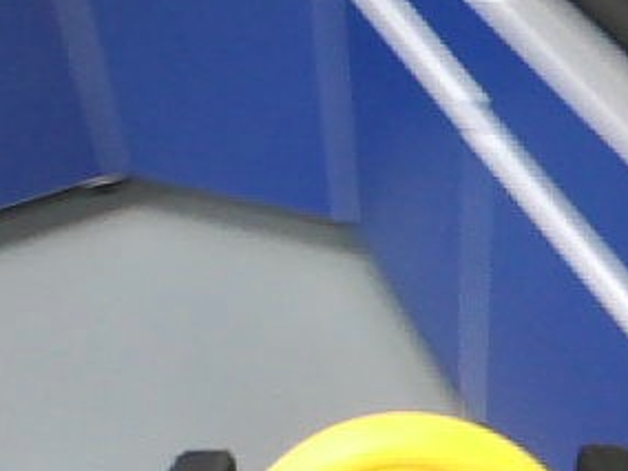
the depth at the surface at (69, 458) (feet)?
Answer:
4 feet
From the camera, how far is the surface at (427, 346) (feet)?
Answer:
5 feet
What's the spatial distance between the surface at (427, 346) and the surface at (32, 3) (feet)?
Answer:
2 feet
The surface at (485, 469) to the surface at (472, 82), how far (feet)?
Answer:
3 feet
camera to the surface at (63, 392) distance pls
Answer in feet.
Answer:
5 feet
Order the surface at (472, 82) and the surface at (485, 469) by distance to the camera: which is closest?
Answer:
the surface at (485, 469)
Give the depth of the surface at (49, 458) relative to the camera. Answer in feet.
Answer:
4 feet
